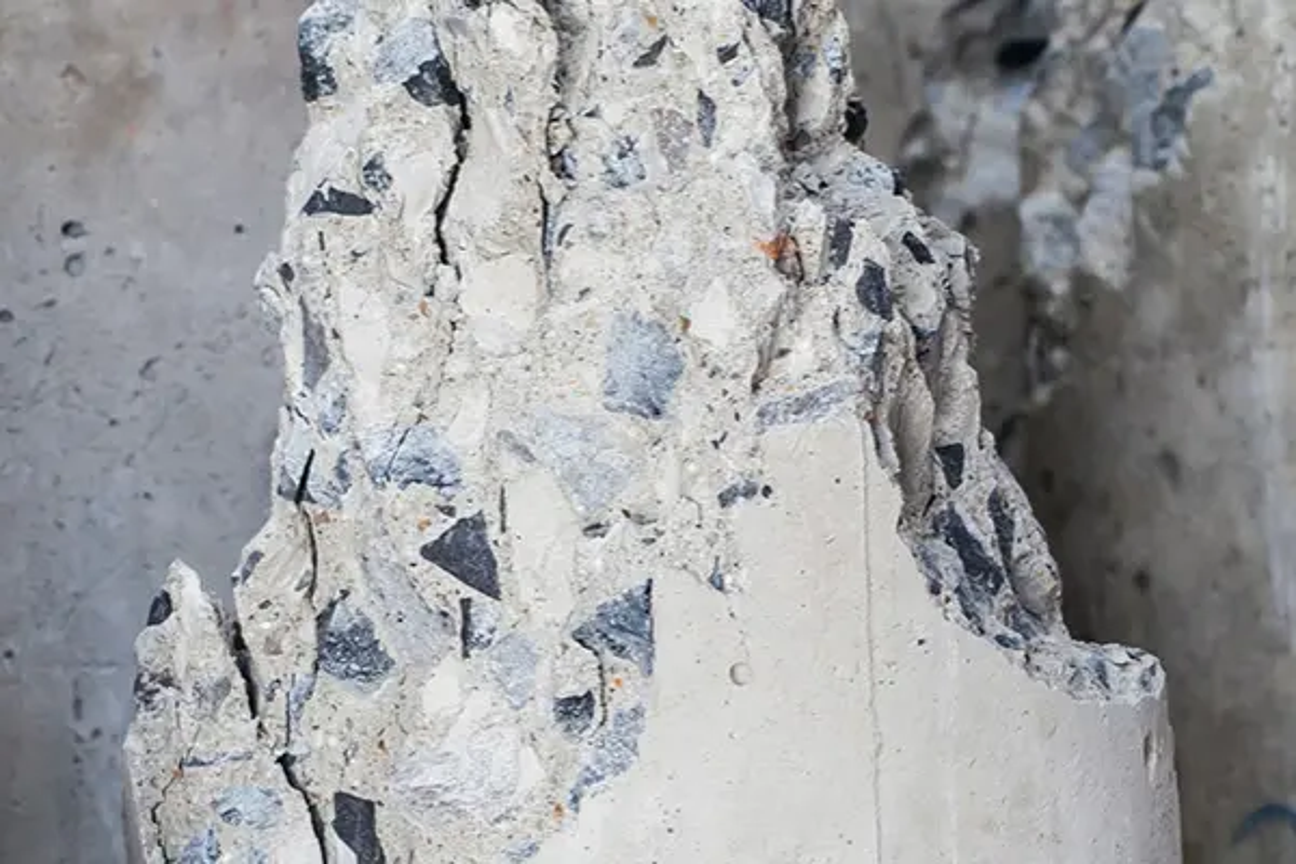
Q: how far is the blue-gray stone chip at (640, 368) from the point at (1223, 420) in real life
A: ~28.4 centimetres
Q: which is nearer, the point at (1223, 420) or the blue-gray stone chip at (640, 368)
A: The blue-gray stone chip at (640, 368)
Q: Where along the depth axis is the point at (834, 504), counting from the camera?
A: ~62.7 centimetres
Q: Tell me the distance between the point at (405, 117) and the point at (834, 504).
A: ~11.1 centimetres
